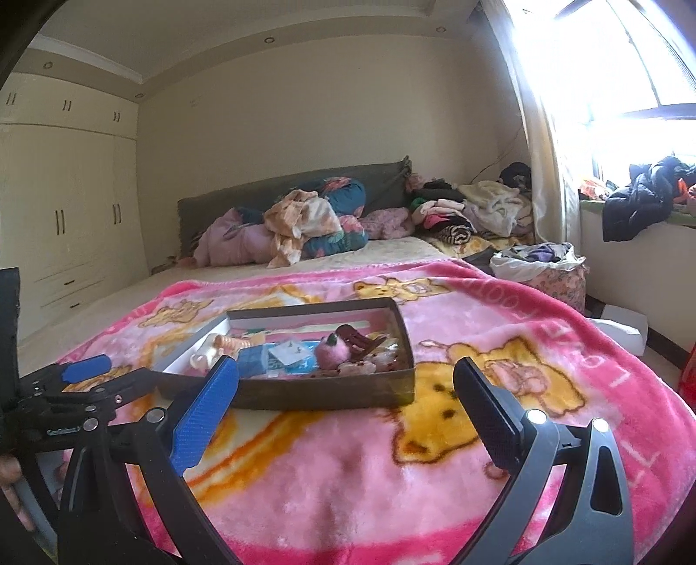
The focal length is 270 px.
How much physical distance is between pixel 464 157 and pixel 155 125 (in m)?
3.38

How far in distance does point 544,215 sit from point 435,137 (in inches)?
50.56

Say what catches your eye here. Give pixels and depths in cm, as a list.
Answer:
- pink fluffy pom-pom [333,350]: 27.1 cm
- shallow dark box [322,393]: 23.0 cm
- laundry basket [540,272]: 103.5 cm
- small blue box [253,361]: 24.7 cm

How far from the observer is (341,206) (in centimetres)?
145.4

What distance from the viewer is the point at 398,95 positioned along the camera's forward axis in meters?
2.03

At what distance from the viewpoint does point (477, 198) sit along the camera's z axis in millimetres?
1627

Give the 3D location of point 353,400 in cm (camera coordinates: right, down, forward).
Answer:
(0.7, 10.6, 23.1)

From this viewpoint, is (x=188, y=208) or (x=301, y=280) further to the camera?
(x=188, y=208)

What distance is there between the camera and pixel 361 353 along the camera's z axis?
26.7 cm

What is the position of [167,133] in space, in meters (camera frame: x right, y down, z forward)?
(-1.980, -1.688, 2.118)

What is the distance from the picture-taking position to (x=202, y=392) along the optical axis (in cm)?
8.2

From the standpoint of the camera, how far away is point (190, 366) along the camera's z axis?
32.9 cm

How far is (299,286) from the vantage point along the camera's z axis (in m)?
0.71

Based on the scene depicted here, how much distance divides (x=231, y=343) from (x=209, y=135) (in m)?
2.73

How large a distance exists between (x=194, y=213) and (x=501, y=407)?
2634mm

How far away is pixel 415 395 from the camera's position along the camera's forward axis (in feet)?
0.79

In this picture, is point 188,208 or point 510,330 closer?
point 510,330

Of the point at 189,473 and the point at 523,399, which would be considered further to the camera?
the point at 523,399
